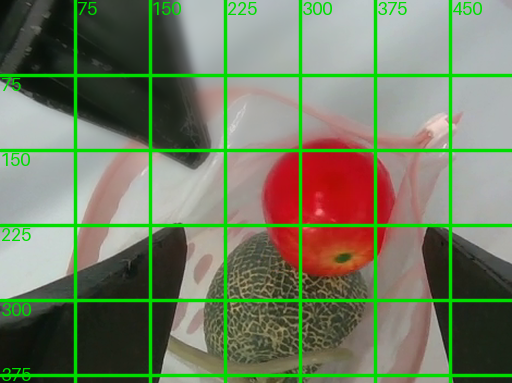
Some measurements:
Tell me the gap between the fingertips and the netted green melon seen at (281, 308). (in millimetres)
115
